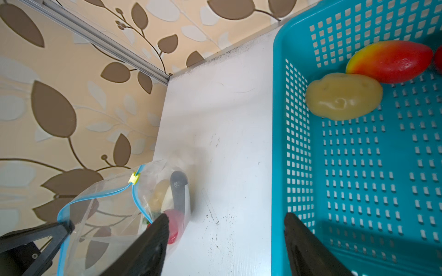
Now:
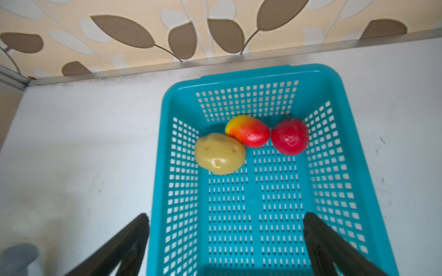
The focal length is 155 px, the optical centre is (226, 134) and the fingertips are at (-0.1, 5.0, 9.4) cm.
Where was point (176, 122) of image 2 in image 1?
[288, 64]
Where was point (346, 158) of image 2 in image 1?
out of view
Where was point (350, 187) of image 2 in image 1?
out of view
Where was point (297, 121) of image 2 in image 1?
out of view
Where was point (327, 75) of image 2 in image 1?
out of view
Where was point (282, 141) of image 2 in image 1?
out of view
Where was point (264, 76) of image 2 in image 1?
out of view
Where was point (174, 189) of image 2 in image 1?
[291, 135]
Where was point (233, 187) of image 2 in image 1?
[360, 139]
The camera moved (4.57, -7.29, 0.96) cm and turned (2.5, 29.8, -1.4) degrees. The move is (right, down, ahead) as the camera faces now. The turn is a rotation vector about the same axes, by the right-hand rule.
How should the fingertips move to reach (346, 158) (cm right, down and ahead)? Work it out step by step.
Match in image 1: out of view, so can't triangulate
Estimated depth: about 19.7 cm
Right of the camera: about 15.2 cm
Down from the camera: about 2.9 cm
From the fingertips = (right, down, depth) - fingertips = (15.2, 2.9, 19.7) - (-0.1, 5.0, 9.4) = (15.3, -2.1, 10.3) cm
Between the fingers? no
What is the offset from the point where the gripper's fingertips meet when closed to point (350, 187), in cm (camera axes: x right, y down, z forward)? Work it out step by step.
Match in image 1: out of view, so can't triangulate
Estimated depth: about 19.8 cm
Right of the camera: about 15.7 cm
Down from the camera: about 6.3 cm
From the fingertips = (right, down, depth) - fingertips = (15.7, 6.3, 19.8) - (-0.1, 5.0, 9.4) = (15.8, 1.3, 10.4) cm
Between the fingers? no
